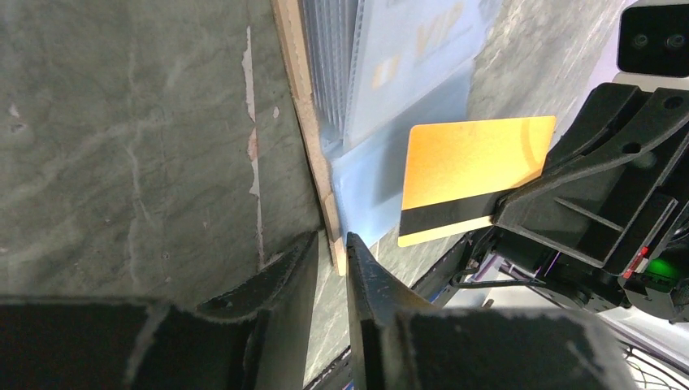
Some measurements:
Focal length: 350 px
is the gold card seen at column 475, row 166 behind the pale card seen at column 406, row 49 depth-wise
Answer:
Yes.
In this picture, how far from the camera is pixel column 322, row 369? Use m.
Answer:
0.237m.
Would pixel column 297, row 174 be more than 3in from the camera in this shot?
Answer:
Yes.
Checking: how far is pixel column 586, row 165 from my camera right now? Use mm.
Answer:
177mm.
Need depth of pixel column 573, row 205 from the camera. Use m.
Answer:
0.183m.
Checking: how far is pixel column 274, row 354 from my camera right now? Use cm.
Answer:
7.2cm.
